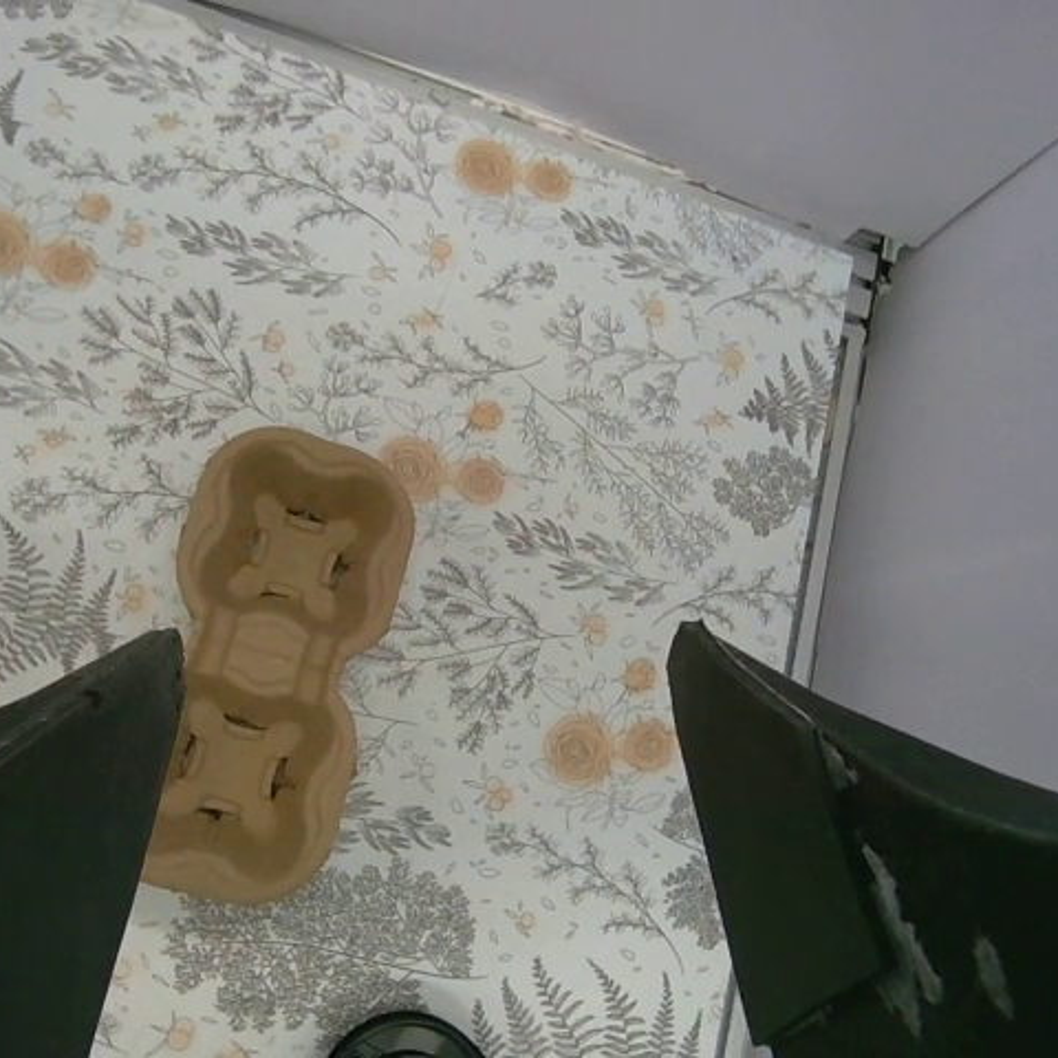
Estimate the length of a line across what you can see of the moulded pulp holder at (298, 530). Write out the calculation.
Actual size ≈ 21.2 cm
Edge pixels: (207, 895), (321, 440)
Apparent size = √((321 − 207)² + (895 − 440)²) = 469 px
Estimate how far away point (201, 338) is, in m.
0.485
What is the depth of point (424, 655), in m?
0.473
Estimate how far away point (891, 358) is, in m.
0.569
